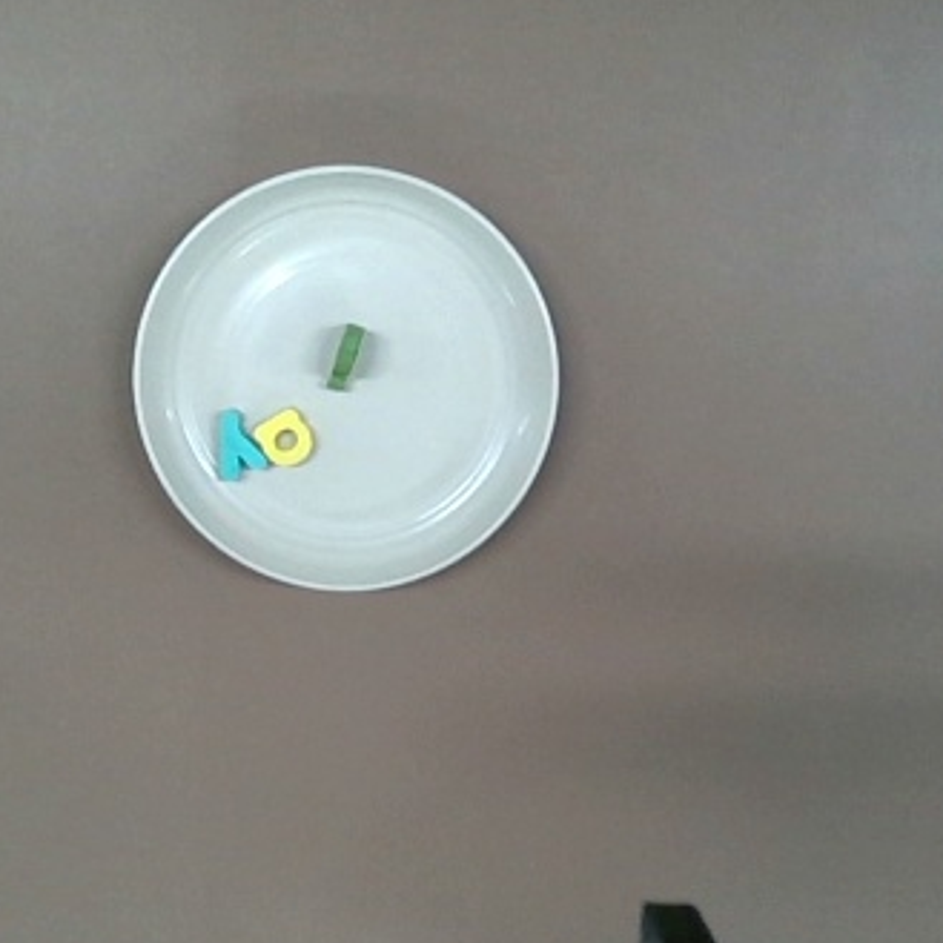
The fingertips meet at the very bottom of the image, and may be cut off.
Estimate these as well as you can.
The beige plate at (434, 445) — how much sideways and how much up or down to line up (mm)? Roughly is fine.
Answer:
33 mm to the right and 53 mm up
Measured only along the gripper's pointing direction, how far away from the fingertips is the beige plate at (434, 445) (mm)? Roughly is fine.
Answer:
391 mm
